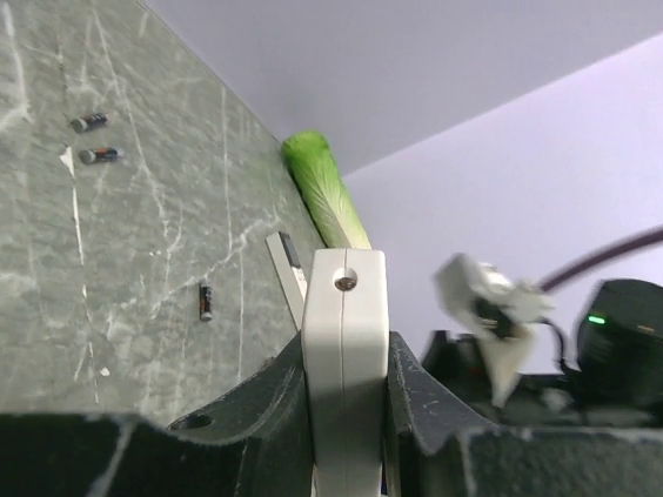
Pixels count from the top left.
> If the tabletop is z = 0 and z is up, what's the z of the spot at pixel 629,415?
Relative to the tabletop, the height of the spot at pixel 629,415 is 295 mm.
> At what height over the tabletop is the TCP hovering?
The fingertips are 199 mm off the tabletop.
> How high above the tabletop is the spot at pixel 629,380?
Measured up from the tabletop, the spot at pixel 629,380 is at 298 mm.
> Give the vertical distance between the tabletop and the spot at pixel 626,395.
The spot at pixel 626,395 is 295 mm above the tabletop.
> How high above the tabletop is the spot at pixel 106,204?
Measured up from the tabletop, the spot at pixel 106,204 is at 0 mm.
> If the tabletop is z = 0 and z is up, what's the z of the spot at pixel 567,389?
Relative to the tabletop, the height of the spot at pixel 567,389 is 267 mm.
